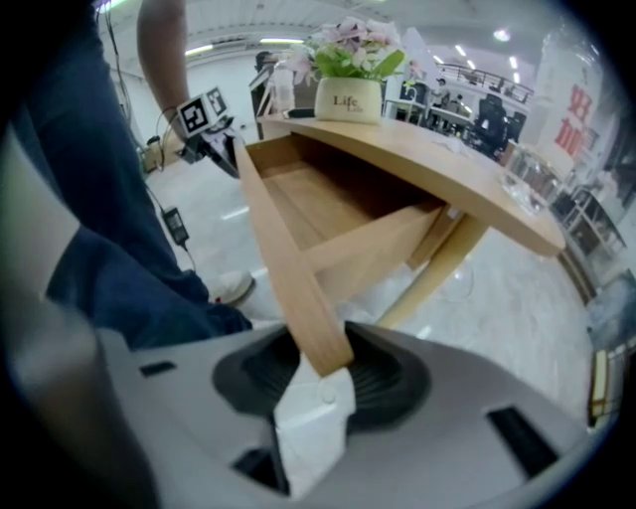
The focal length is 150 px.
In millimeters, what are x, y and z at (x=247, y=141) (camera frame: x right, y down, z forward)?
(-1380, -2038, 2238)

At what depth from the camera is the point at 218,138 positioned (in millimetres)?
227

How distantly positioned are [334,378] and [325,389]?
41 millimetres

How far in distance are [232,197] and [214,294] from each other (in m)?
0.736

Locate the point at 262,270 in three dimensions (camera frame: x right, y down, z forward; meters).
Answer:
(-0.236, 0.076, 0.565)

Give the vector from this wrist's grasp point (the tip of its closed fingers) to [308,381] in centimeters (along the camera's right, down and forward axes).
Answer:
(-3.4, 32.6, 25.0)

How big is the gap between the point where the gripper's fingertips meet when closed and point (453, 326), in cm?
61.2

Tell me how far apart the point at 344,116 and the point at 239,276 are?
0.558 m

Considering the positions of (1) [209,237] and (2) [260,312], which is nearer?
(2) [260,312]

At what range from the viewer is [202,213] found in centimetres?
80.0

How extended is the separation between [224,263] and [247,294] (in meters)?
0.200

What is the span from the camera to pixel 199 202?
0.884m

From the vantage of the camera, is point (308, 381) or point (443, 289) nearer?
point (308, 381)

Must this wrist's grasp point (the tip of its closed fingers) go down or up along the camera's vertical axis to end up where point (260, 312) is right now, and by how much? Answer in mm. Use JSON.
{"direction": "down", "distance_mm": 152}

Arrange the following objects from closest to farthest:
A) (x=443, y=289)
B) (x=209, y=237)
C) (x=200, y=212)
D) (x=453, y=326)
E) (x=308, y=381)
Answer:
1. (x=308, y=381)
2. (x=453, y=326)
3. (x=443, y=289)
4. (x=209, y=237)
5. (x=200, y=212)

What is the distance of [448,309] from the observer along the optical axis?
1.471 feet

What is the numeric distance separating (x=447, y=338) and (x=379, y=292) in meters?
0.307

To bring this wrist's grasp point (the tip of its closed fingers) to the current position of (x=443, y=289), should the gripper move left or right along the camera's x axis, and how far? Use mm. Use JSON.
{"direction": "right", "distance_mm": 494}

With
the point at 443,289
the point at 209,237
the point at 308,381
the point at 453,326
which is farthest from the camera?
the point at 209,237

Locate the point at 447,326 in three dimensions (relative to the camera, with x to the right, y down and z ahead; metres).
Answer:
(0.451, 0.270, 0.413)

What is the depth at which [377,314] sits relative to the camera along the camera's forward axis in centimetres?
45.9

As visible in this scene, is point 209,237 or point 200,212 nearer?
point 209,237

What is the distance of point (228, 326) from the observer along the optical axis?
0.977 feet

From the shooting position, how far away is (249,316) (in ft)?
1.481

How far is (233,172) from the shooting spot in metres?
0.268

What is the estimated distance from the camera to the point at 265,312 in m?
0.463

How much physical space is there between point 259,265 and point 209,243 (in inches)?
13.29
